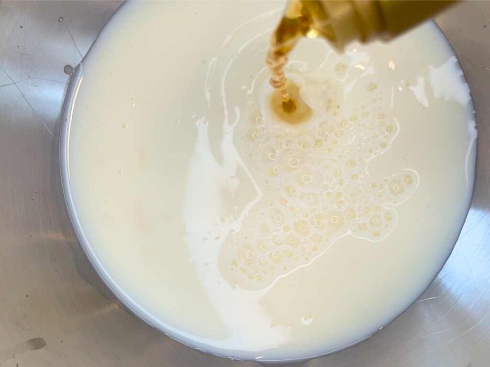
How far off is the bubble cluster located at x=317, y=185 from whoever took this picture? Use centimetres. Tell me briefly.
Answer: The bubble cluster located at x=317, y=185 sits about 35.1 cm away.
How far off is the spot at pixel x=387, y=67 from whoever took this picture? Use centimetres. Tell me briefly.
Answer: The spot at pixel x=387, y=67 sits about 35.7 cm away.
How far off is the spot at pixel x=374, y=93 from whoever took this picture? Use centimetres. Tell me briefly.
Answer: The spot at pixel x=374, y=93 sits about 35.6 cm away.
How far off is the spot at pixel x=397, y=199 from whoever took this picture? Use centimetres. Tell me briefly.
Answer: The spot at pixel x=397, y=199 sits about 35.0 cm away.
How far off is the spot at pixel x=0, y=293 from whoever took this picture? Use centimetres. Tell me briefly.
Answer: The spot at pixel x=0, y=293 sits about 37.1 cm away.
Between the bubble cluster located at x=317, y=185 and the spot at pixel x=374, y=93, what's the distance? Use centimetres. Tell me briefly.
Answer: 5.0 cm or so.
